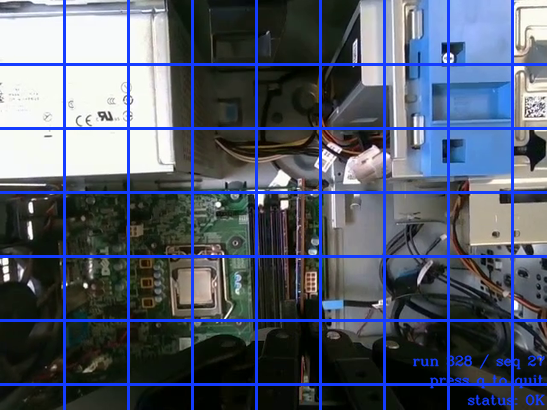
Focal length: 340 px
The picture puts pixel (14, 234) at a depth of 24.4 cm.
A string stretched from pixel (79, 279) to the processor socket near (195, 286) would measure 10.9 cm.
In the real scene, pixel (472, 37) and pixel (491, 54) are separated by 1.2 cm, point to point.
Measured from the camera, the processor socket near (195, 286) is 30.7 cm away.
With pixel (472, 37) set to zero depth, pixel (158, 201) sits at 15.8 cm.
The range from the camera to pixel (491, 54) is 15.0 cm.
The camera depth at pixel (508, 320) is 26.2 cm.
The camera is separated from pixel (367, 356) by 10.1 cm.
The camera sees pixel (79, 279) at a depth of 31.1 cm.
